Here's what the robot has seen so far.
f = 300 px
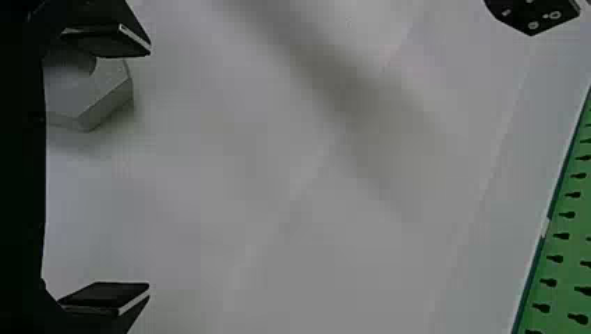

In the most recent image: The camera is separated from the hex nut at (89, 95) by 0.22 m.
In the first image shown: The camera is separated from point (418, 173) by 0.46 m.
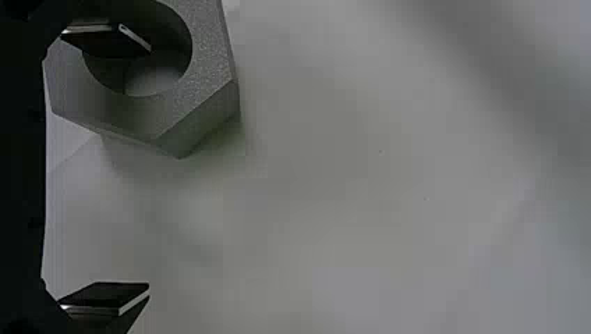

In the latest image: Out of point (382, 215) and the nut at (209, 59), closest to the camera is the nut at (209, 59).
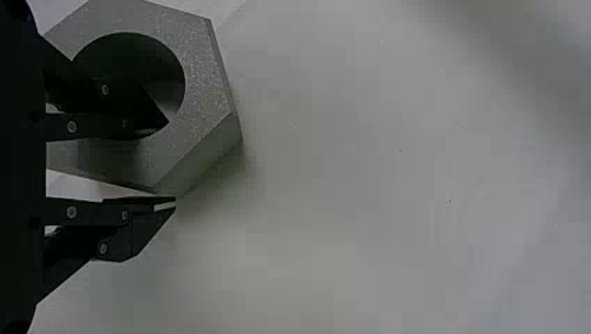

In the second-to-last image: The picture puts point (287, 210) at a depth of 0.21 m.
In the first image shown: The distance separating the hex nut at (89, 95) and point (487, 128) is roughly 0.60 m.
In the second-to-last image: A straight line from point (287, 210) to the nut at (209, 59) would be 0.11 m long.
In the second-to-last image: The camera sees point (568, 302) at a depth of 0.23 m.
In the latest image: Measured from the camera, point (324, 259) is 0.19 m away.
